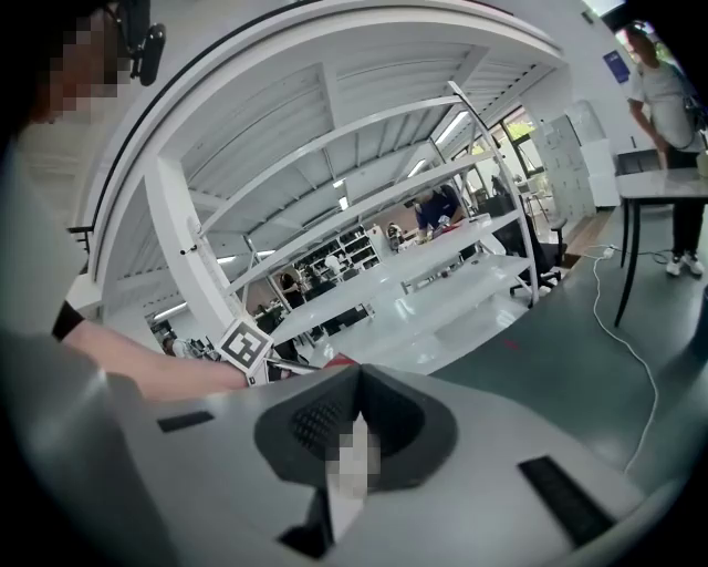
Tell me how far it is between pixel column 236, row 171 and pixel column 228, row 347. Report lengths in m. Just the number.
2.53
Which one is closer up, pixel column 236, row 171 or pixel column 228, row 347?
pixel column 228, row 347
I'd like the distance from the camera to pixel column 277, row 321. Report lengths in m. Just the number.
1.45
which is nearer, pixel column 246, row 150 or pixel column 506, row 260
pixel column 506, row 260
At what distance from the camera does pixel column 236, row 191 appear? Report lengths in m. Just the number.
1.98
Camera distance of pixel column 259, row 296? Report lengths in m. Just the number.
5.82
